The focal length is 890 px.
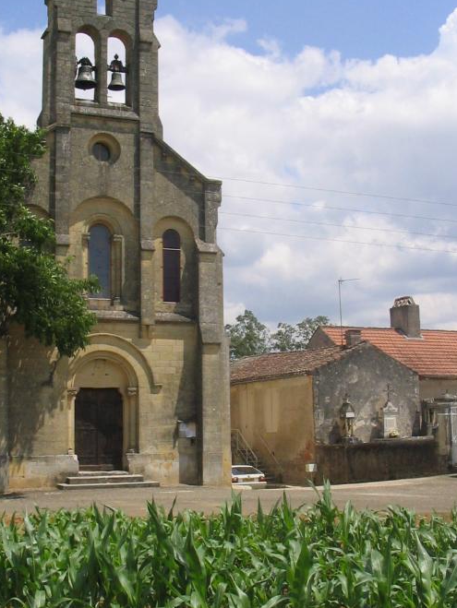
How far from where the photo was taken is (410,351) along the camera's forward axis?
4076 cm

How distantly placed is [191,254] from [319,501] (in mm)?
17640

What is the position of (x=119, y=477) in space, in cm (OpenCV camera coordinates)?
(-302, 481, 2486)

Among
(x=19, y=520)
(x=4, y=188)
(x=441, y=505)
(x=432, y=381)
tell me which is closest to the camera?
(x=19, y=520)

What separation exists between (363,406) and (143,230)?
12.6 metres

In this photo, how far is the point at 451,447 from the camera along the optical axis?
2891cm

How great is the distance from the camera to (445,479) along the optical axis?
86.3 feet

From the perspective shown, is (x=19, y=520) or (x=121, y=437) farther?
(x=121, y=437)

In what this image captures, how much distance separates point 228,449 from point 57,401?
5.19 m

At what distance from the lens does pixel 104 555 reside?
7.06 meters

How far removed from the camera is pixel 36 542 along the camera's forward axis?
7967 millimetres

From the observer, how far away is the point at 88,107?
85.5 feet

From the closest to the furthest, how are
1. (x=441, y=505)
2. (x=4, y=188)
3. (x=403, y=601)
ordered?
1. (x=403, y=601)
2. (x=441, y=505)
3. (x=4, y=188)

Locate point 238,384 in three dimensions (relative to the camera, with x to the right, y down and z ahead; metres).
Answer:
(0.43, 3.46, 38.62)

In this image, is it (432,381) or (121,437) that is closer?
(121,437)

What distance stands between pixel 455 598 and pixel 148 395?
1934cm

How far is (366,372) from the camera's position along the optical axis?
113ft

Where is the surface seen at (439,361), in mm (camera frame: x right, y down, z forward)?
(9535, 2577, 40542)

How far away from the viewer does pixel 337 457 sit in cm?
3211

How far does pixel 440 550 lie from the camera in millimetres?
8342

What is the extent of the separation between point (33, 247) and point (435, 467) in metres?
15.2

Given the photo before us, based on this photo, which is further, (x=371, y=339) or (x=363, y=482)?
(x=371, y=339)

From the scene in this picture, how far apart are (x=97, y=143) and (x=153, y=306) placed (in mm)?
5128
